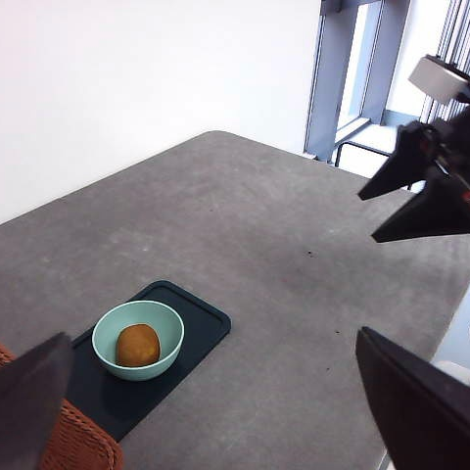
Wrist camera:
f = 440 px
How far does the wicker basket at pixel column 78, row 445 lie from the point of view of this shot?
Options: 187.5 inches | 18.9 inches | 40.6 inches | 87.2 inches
18.9 inches
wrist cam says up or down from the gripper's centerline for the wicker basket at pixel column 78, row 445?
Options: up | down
down
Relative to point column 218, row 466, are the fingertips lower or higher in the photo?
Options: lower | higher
higher
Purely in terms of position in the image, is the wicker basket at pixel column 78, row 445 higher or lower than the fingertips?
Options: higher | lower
lower
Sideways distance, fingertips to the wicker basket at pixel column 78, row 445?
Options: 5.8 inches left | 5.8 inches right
5.8 inches left
